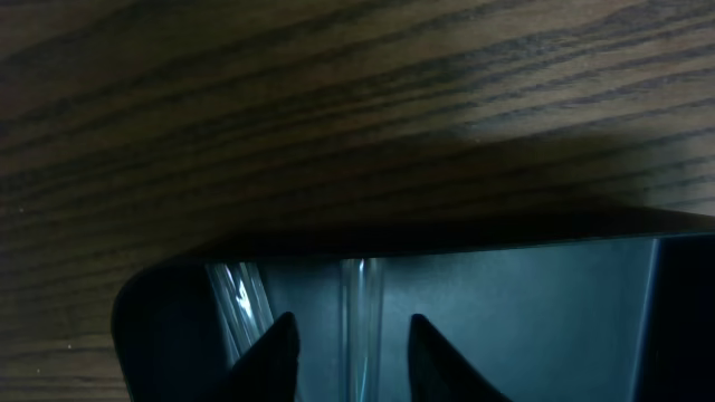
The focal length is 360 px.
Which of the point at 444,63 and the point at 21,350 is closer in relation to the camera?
the point at 444,63

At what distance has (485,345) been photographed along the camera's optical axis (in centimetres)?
14.3

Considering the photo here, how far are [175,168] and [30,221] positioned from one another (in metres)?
0.062

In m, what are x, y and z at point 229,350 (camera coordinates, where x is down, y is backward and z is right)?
(0.058, -0.142, -0.047)

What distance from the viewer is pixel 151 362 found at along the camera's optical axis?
10.4cm

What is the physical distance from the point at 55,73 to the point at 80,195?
1.68 inches

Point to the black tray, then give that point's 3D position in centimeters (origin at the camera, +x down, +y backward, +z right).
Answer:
(536, 302), at (3.8, -13.7, 7.2)

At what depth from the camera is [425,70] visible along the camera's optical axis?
0.390ft

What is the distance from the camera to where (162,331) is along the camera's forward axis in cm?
10.9

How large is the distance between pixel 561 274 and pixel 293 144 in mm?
109

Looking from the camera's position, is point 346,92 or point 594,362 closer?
point 346,92

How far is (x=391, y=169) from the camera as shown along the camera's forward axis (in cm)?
12.6

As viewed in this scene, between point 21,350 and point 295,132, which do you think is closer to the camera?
point 295,132

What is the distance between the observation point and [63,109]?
124mm

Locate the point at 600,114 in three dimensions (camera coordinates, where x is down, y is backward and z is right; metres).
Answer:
(-0.030, -0.123, 0.086)

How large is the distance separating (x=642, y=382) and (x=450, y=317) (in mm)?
78

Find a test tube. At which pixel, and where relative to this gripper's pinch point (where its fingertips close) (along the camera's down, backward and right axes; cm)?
(360, 284), offset (-0.5, -4.0, 0.4)

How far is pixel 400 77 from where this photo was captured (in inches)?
4.70

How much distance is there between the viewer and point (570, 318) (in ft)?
0.455
